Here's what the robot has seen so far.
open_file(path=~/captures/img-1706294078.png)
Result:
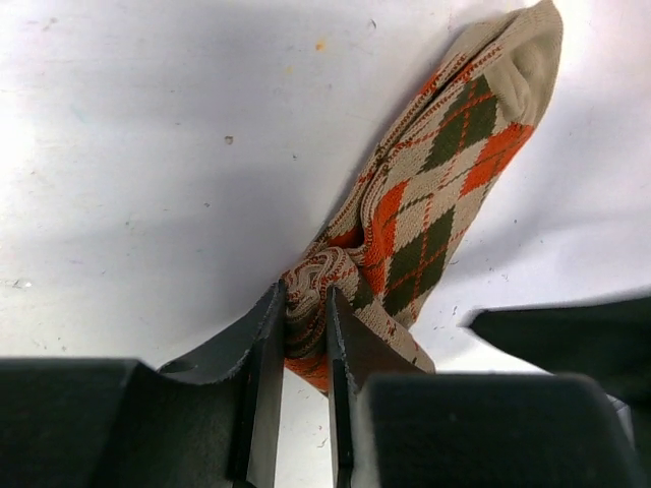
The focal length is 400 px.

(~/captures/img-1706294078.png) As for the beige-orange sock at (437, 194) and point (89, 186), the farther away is the beige-orange sock at (437, 194).
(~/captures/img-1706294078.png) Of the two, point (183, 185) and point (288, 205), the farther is point (288, 205).
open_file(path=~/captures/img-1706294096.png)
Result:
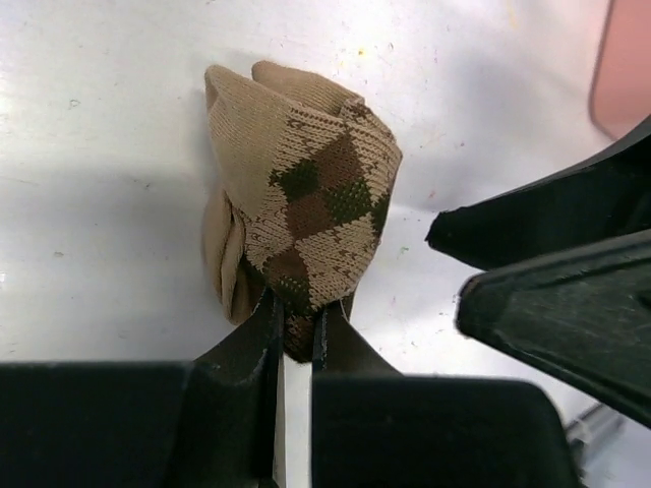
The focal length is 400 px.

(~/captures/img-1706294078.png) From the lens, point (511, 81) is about 16 cm away.
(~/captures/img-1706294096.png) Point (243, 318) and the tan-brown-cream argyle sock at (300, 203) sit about 6 cm from each other.
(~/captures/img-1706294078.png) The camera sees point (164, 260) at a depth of 14 cm.
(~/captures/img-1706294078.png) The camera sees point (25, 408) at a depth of 3 cm.
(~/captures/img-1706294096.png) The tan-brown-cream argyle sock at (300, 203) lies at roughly 12 cm from the camera.
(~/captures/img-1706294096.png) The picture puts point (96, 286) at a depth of 14 cm.
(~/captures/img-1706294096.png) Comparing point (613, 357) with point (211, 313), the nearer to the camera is point (613, 357).
